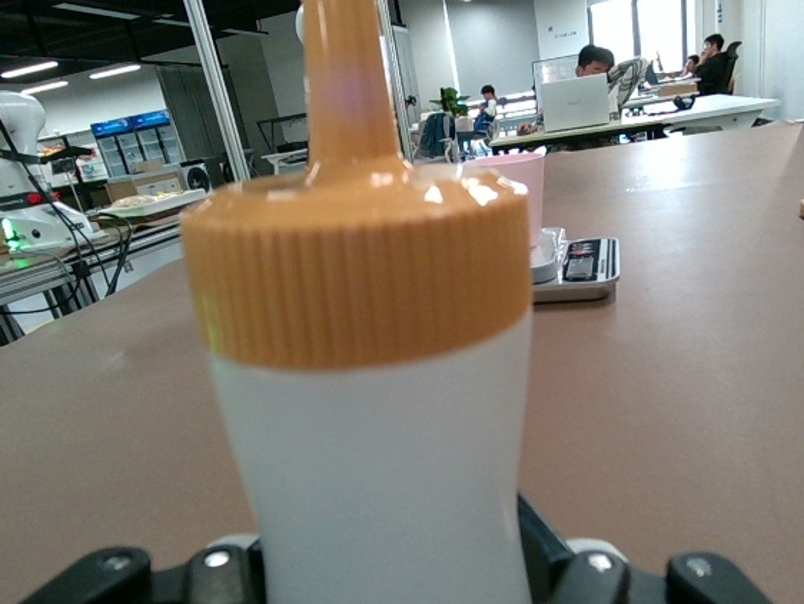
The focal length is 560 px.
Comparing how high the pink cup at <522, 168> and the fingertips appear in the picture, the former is higher.
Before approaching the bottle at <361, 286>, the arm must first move 0.00 m to the left and 0.07 m up.
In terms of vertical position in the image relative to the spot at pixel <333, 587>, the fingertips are further up.
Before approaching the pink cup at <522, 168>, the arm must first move 0.07 m to the right and 0.14 m up.
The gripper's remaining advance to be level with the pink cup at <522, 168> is 0.34 m.
